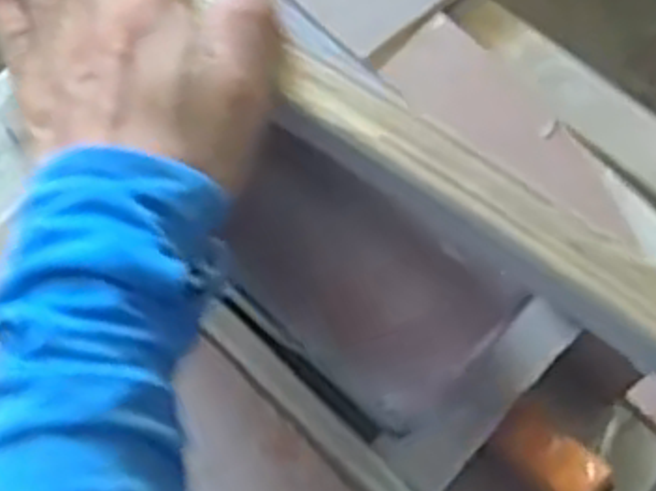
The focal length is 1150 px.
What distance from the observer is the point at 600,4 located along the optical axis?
3.786 ft

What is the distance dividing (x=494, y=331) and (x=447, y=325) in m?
0.020

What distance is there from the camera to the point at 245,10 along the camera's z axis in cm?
43.3

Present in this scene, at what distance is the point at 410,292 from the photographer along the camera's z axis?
46.3 centimetres

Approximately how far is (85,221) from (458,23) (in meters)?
0.378

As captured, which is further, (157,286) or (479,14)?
(479,14)

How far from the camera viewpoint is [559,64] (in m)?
0.715

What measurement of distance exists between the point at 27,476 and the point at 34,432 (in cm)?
1.5

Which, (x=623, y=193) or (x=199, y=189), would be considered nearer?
(x=199, y=189)

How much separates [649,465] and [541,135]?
0.668 ft

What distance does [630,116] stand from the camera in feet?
2.299

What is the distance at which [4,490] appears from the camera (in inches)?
13.62

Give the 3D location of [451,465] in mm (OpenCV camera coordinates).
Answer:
(58, 104, 533)

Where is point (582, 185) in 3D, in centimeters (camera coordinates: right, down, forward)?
(14.8, -3.5, 66.4)

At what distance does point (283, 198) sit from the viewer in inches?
18.57

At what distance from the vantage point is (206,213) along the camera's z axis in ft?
1.345

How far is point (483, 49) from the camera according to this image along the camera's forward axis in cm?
70.9

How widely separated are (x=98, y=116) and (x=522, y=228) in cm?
16.0

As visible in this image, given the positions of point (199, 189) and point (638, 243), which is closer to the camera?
point (199, 189)

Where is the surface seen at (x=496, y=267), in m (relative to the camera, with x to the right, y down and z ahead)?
(0.068, 0.009, 0.461)

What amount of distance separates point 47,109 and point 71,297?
0.346 feet
